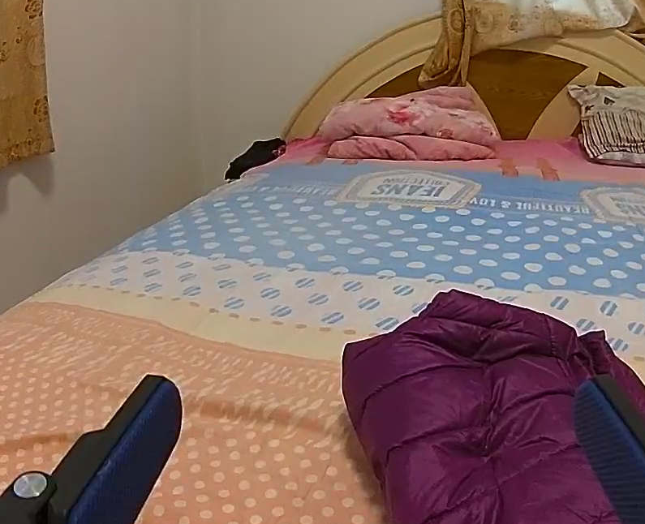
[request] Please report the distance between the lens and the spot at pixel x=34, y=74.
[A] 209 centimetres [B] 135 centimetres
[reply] B
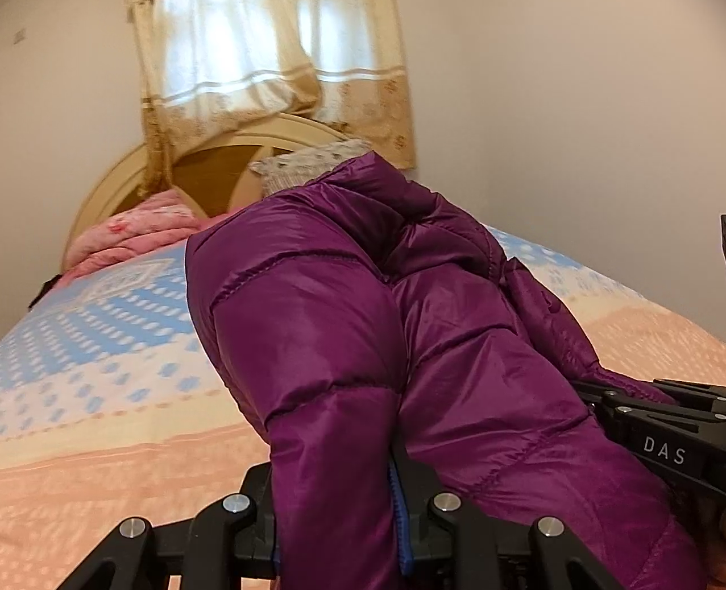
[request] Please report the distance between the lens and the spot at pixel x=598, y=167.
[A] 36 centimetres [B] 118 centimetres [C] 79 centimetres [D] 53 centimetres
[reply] B
